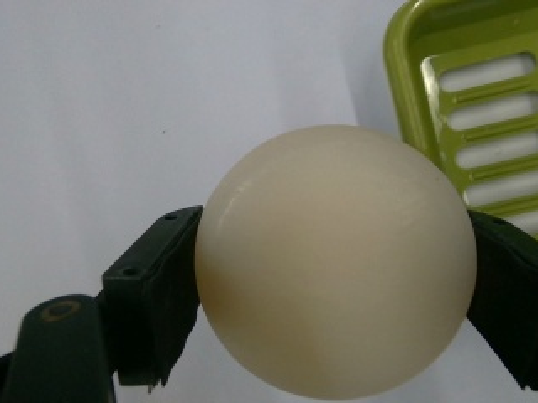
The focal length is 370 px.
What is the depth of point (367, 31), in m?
0.170
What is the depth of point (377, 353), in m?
0.077
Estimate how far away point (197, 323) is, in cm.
18.2
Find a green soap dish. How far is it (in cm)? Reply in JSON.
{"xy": [518, 73], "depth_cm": 16.2}
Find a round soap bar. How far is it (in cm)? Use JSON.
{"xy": [335, 245], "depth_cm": 7.4}
